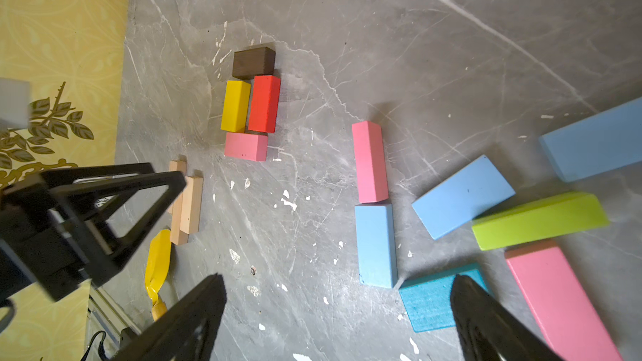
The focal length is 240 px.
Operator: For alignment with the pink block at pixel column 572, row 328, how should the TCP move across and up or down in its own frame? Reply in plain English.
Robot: Shift 13.4 centimeters right and 5.6 centimeters down.
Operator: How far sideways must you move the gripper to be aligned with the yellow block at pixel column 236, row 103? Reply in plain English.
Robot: Maybe 12.1 centimeters left.
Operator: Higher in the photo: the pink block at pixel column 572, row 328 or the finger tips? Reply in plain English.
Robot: The finger tips are higher in the photo.
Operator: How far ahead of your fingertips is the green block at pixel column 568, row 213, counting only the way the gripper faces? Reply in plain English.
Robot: It's 3.9 centimeters.
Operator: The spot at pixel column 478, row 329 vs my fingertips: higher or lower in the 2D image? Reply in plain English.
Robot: The spot at pixel column 478, row 329 is lower in the 2D image.
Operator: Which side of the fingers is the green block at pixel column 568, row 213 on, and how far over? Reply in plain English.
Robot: About 12.4 centimeters right, I think.
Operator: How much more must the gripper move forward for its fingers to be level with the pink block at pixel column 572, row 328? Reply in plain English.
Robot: Close to 1.7 centimeters.
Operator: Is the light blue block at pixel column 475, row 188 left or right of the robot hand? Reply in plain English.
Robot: The light blue block at pixel column 475, row 188? right.
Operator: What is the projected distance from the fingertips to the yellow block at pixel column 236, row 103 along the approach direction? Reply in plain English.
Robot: Looks like 22.7 centimeters.
